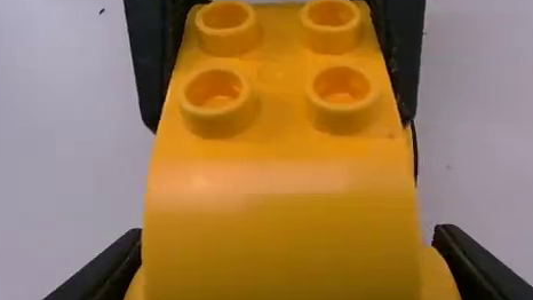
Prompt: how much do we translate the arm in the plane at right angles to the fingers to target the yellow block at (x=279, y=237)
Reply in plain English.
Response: The gripper is lined up with the yellow block at (x=279, y=237) once it moves 0.2 cm left and 3.3 cm up.

